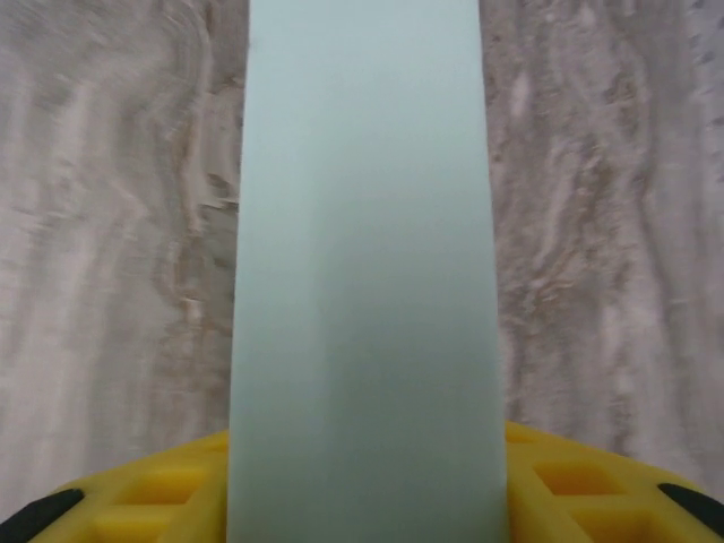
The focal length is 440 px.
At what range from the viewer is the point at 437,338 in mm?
65

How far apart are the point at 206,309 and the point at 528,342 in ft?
0.549

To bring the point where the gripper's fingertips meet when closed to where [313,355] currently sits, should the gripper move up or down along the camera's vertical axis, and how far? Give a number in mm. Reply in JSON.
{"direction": "up", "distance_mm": 23}

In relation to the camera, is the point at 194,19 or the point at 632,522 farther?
the point at 194,19

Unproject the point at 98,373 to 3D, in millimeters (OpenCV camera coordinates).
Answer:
(-81, 31, 134)

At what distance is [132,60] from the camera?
0.491 feet

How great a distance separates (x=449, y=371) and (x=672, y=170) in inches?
14.86

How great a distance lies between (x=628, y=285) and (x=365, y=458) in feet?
0.957

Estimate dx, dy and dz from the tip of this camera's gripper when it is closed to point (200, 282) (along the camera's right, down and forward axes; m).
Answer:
(-0.057, -0.032, 0.060)

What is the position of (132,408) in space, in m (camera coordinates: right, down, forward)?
(-0.072, 0.043, 0.138)

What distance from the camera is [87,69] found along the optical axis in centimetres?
14.2

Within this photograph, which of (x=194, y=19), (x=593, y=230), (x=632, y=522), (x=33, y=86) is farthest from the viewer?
(x=593, y=230)

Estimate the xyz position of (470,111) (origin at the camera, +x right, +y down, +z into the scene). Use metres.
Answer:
(0.017, -0.026, 0.071)

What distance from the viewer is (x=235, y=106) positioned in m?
0.167

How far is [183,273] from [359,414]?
10.8cm

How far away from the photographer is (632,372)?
28.5 cm

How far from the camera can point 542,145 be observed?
10.33 inches

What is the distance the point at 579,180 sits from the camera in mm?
278

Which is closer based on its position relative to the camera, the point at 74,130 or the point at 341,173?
the point at 341,173

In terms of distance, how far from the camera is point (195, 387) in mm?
148

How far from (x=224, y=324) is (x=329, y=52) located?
109mm

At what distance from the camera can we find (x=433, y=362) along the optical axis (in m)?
0.065

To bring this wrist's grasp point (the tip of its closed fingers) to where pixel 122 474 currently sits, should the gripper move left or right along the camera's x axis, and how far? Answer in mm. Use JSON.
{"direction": "left", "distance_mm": 39}

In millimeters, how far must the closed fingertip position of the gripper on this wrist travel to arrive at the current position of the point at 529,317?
171

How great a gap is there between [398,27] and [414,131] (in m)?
0.018

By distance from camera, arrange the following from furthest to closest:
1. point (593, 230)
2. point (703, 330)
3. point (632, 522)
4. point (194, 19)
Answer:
point (703, 330) > point (593, 230) > point (194, 19) > point (632, 522)
